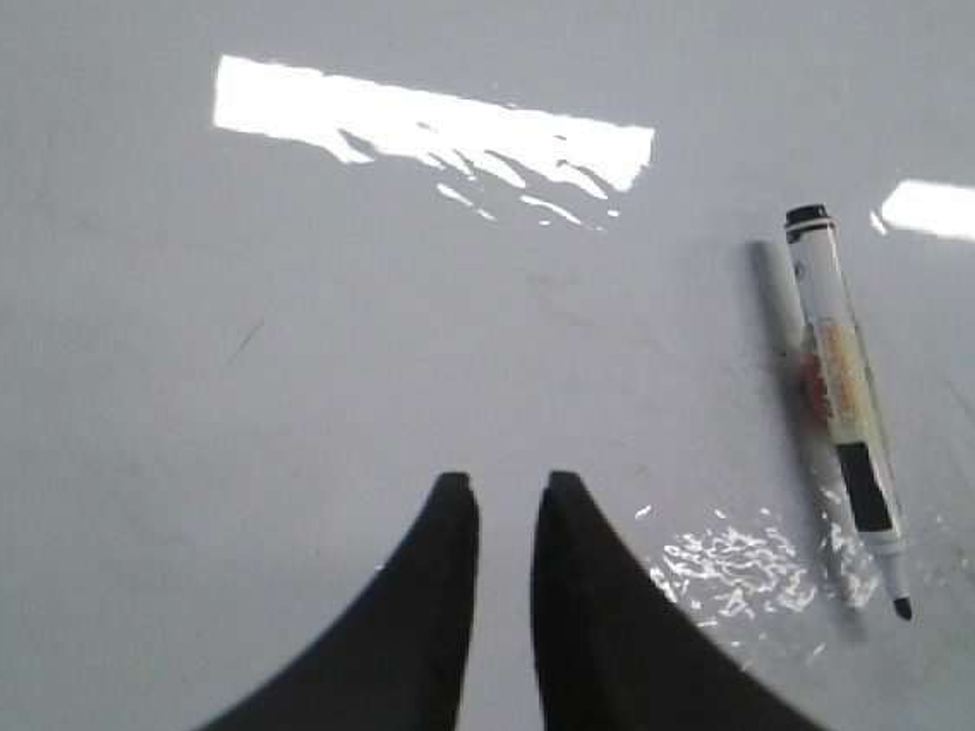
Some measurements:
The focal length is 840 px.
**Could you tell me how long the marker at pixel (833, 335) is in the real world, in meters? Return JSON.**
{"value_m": 0.148}

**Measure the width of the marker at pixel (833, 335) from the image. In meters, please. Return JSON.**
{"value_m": 0.017}

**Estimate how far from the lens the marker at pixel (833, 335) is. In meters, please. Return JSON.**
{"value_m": 0.281}

